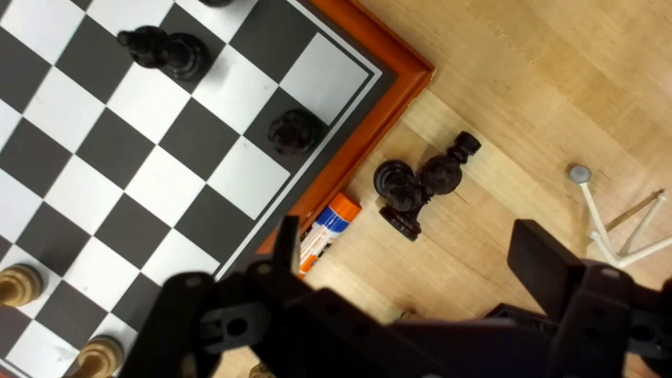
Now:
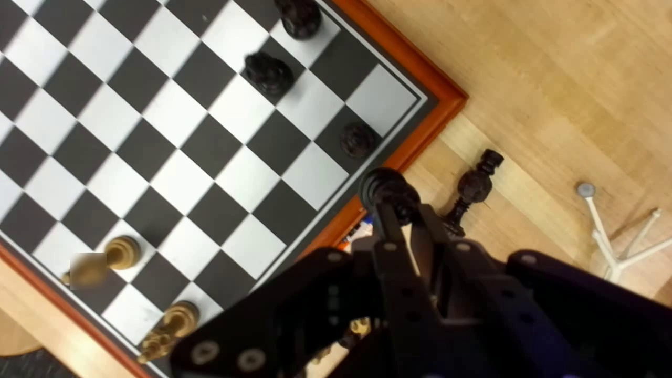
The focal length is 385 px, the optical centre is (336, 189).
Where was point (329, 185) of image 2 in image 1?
[267, 188]
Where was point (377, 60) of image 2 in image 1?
[315, 27]
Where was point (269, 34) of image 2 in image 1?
[173, 2]
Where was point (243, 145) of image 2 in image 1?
[156, 145]
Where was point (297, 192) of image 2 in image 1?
[228, 199]
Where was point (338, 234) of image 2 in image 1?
hidden
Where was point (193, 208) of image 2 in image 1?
[101, 225]
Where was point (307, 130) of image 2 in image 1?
[234, 122]
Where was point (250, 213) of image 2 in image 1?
[172, 227]
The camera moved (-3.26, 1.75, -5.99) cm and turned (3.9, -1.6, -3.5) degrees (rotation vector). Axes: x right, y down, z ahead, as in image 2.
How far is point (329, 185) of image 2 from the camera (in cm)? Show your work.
Same point in image 1: (267, 188)
Lens distortion: small
With the camera's turn undone = (267, 188) rotated by (-3.9, 1.6, 3.5) degrees = (277, 210)
Shift in x = 277 - 329 = -52 px
Pixels from centre = 277 - 336 = -59 px
Depth = (focal length * move right - pixels from centre * move ahead) / shift = (385 * (-3.26) - (-59) * (-5.99)) / (-52) = (-1255.1 - 353.41) / (-52) = -1608.51 / (-52) = 30.9 cm
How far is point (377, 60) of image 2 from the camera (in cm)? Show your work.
Same point in image 1: (315, 27)
Lens distortion: small
With the camera's turn undone = (315, 27) rotated by (-3.9, 1.6, 3.5) degrees = (335, 57)
Shift in x = 335 - 377 = -42 px
Pixels from centre = 335 - 336 = -1 px
Depth = (focal length * move right - pixels from centre * move ahead) / shift = (385 * (-3.26) - (-1) * (-5.99)) / (-42) = (-1255.1 - 5.99) / (-42) = -1261.09 / (-42) = 30.0 cm
